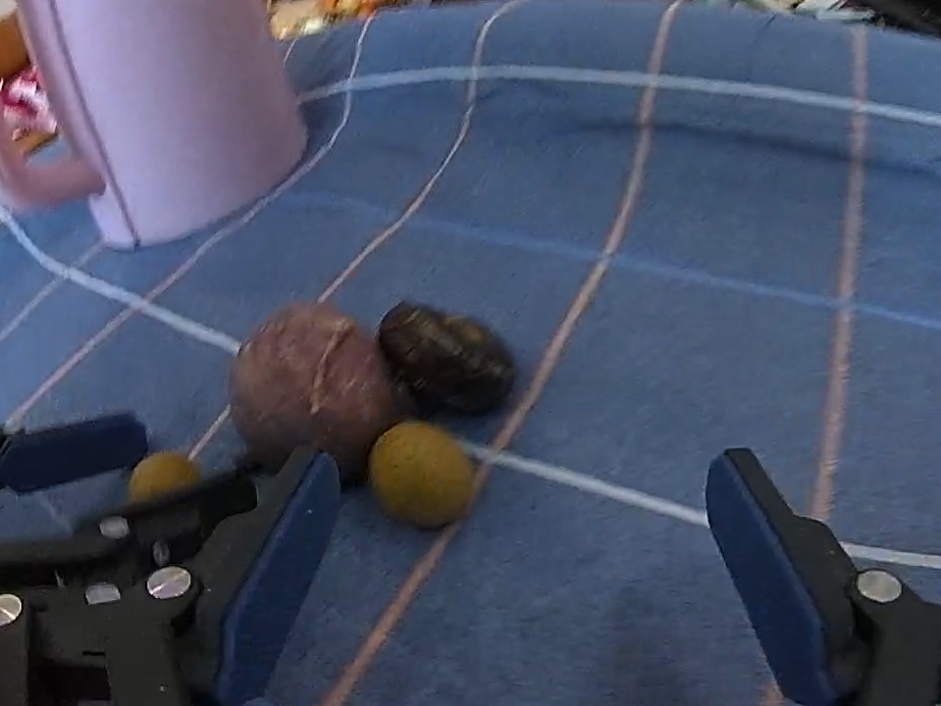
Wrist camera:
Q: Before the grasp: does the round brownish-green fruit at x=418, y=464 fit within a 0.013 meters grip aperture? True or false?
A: false
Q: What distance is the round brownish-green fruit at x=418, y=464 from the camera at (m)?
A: 0.147 meters
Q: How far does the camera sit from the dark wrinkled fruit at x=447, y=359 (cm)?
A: 16.6 centimeters
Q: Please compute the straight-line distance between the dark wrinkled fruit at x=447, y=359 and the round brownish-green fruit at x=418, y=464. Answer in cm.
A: 3.1 centimeters
